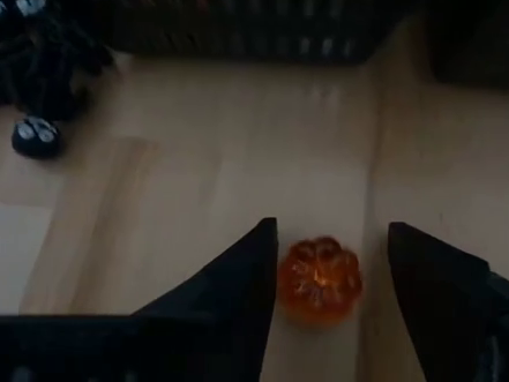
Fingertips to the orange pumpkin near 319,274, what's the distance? 1.1 centimeters.
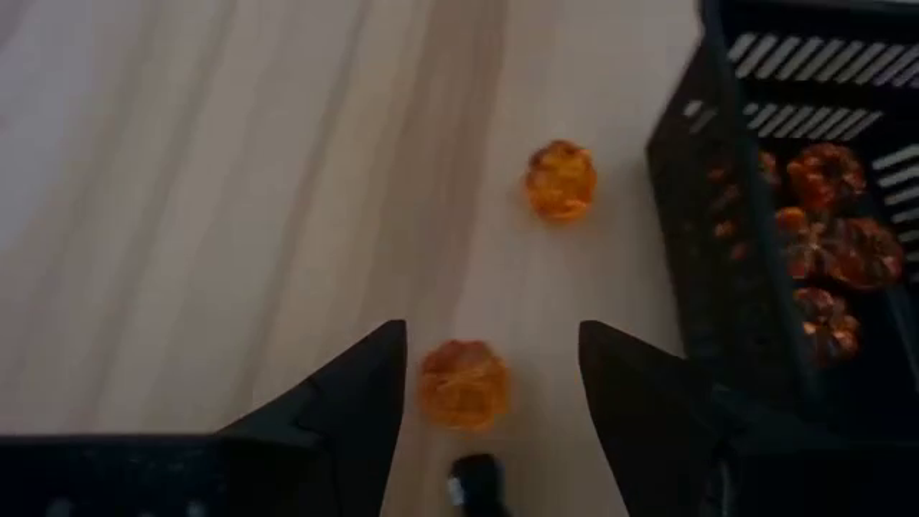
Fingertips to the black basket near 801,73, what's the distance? 12.4 centimeters.
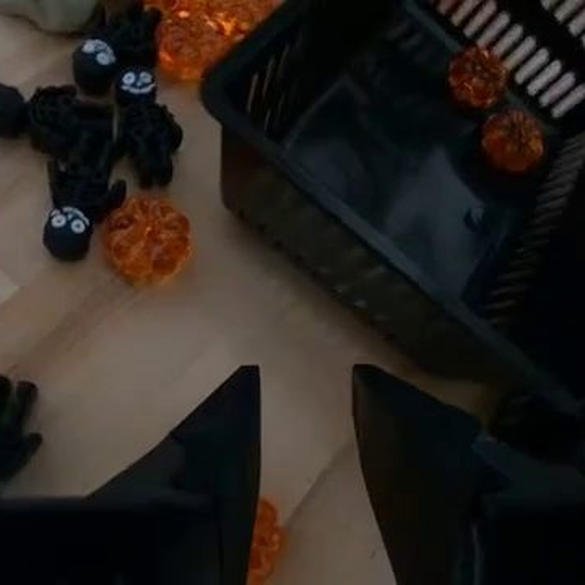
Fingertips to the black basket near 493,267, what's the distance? 10.5 centimeters.
